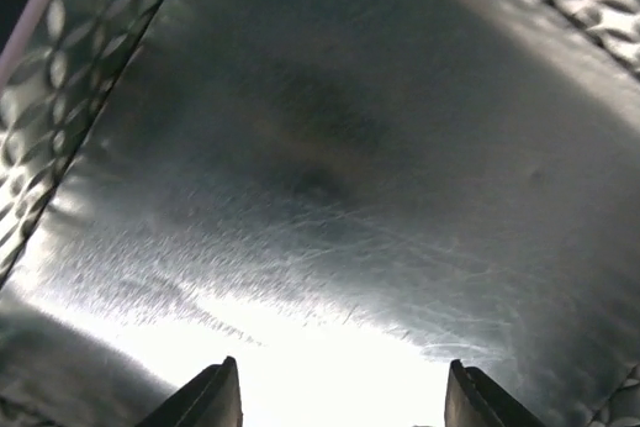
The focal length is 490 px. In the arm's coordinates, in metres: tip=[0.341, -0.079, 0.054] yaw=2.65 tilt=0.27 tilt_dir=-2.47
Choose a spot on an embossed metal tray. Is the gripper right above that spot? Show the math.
Embossed metal tray: at (380, 153)
Where the gripper would land: (329, 305)
Gap right in the image ≈ 0.015 m
Gap up in the image ≈ 0.044 m
Image right, in the arm's axes = (cos(yaw), sin(yaw)) = (cos(2.65), sin(2.65)) = (-0.882, 0.472)
Image up, in the arm's axes = (-sin(yaw), cos(yaw)) = (-0.472, -0.882)
Move = gap right × image right + gap up × image up = 0.015 × (-0.882, 0.472) + 0.044 × (-0.472, -0.882) = (-0.034, -0.032) m
New position = tip + move = (0.341, -0.079) + (-0.034, -0.032) = (0.307, -0.111) m
Length of the move = √((-0.034)² + (-0.032)²) = 0.047 m
Lined up (within 0.02 m)? 0.047 ≥ 0.02, so no
